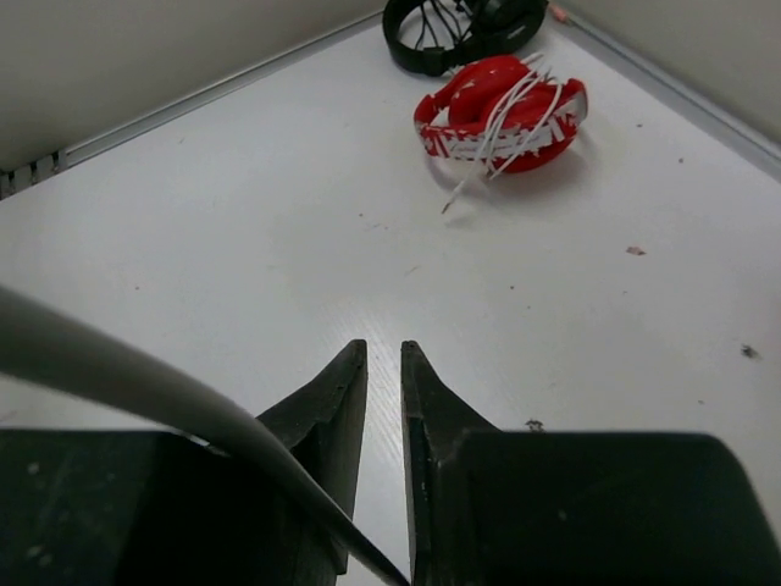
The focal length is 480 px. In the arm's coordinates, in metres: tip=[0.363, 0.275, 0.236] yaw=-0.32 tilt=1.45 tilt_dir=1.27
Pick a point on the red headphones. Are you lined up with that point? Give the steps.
Red headphones: at (476, 90)
Where the gripper would land, going straight down: (436, 488)
Offset right in the image ~ 0.052 m
Offset up in the image ~ 0.320 m
Image right, in the arm's axes = (cos(yaw), sin(yaw)) = (cos(-0.32), sin(-0.32)) = (0.949, -0.315)
Image up, in the arm's axes = (-sin(yaw), cos(yaw)) = (0.315, 0.949)
Move = offset right * image right + offset up * image up = 0.052 * (0.949, -0.315) + 0.320 * (0.315, 0.949) = (0.150, 0.287) m
Target = tip + move = (0.363, 0.275) + (0.150, 0.287) = (0.513, 0.562) m
Length of the move = sqrt(0.150**2 + 0.287**2) = 0.324 m
Lined up (within 0.02 m)? 0.324 >= 0.02, so no
